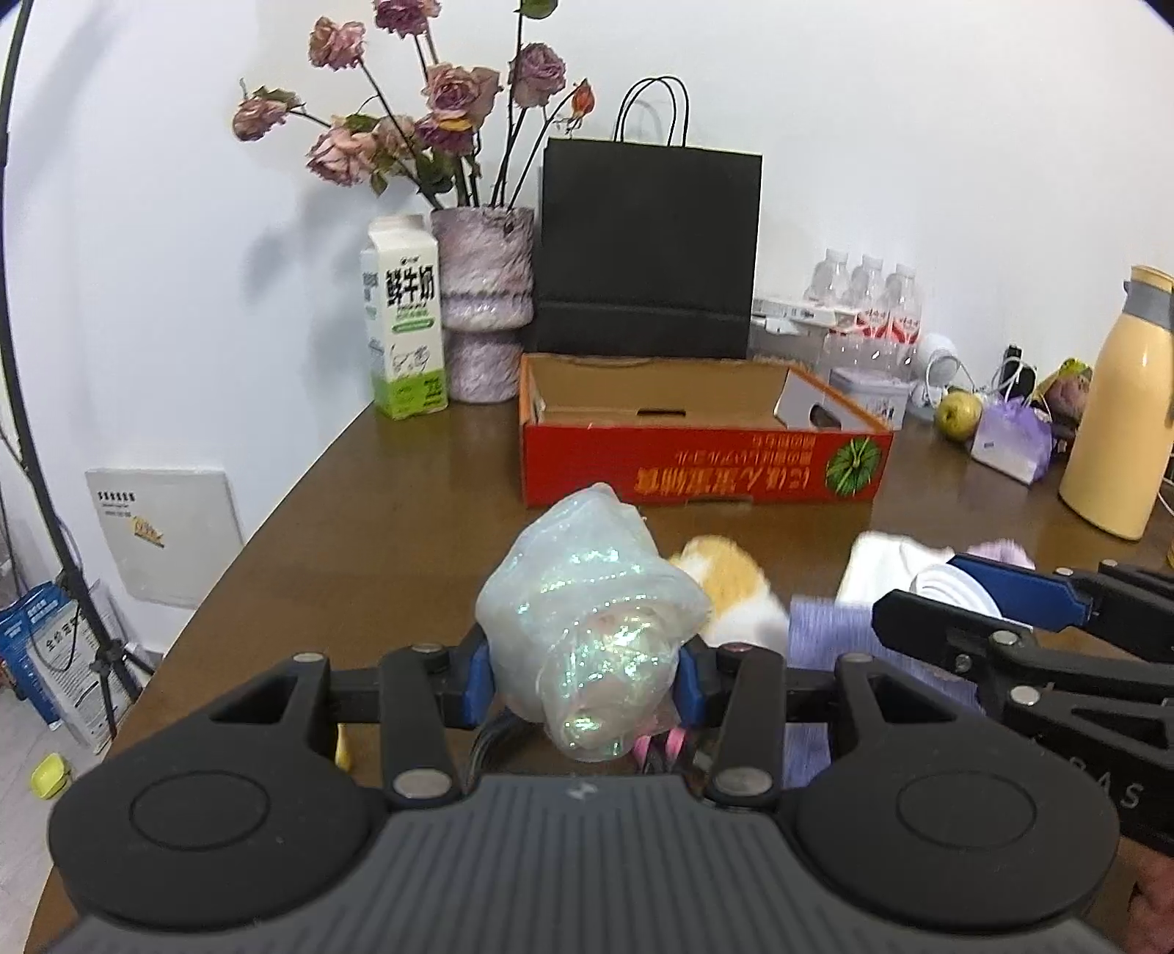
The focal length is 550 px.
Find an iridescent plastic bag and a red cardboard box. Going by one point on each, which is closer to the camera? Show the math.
Iridescent plastic bag: pixel (585, 617), depth ≈ 10.7 cm
Red cardboard box: pixel (658, 428), depth ≈ 41.1 cm
Compare the depths: 10.7 < 41.1
Closer to the camera: iridescent plastic bag
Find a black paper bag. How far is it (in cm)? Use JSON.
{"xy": [646, 249], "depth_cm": 59.0}
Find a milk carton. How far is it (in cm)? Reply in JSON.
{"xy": [401, 269], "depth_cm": 54.4}
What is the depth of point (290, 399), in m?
0.77
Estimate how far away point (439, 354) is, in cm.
61.6
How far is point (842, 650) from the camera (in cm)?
20.3
